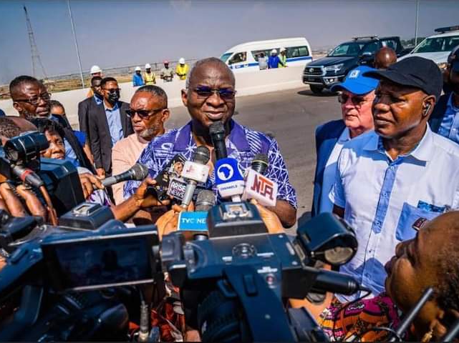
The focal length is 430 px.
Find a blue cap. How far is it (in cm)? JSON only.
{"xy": [357, 82], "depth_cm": 180.6}
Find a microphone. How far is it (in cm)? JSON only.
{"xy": [195, 173], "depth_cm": 117.2}
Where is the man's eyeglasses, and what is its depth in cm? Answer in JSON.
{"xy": [212, 91], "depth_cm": 147.8}
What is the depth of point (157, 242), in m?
0.809
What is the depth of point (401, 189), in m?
1.366
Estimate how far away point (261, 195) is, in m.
1.074
